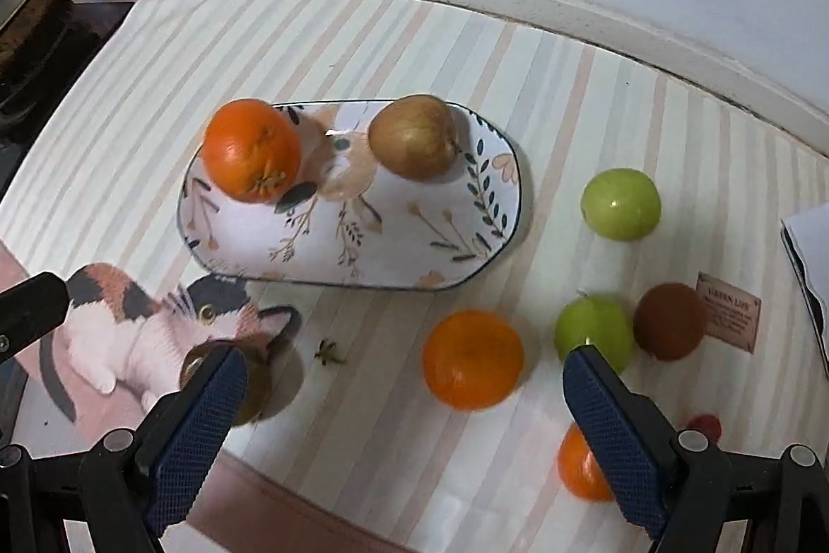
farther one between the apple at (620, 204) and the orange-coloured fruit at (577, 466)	apple
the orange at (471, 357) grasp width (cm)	6.3
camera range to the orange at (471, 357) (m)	0.250
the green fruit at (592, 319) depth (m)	0.253
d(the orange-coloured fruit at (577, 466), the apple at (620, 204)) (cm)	17.8
